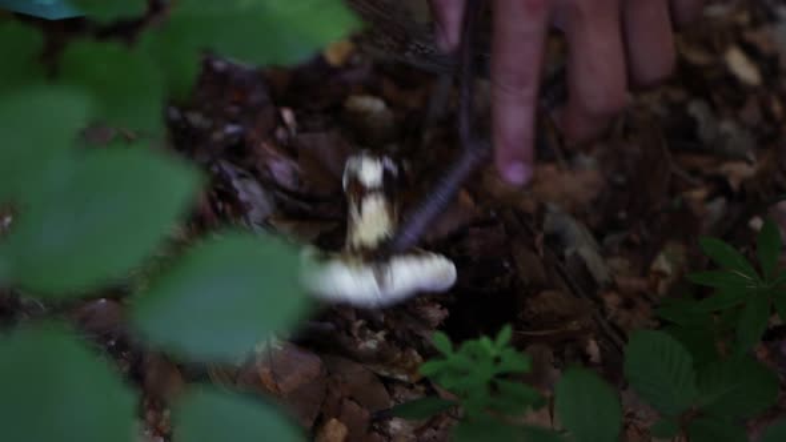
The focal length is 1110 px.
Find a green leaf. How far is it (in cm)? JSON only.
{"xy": [223, 298], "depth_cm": 42.0}
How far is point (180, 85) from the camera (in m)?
0.507
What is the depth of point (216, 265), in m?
0.425
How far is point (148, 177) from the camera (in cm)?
41.9
